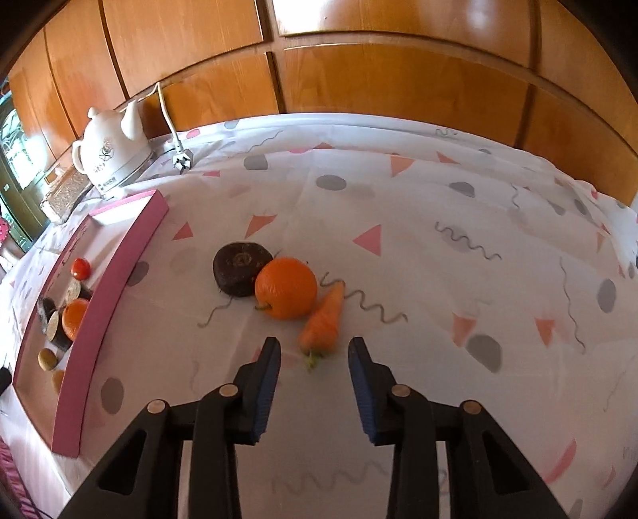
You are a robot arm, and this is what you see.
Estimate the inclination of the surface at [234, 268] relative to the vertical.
about 77°
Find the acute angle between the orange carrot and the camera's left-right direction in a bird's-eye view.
about 68°
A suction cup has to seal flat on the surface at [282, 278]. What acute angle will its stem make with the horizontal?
about 72°
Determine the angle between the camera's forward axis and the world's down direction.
about 39°
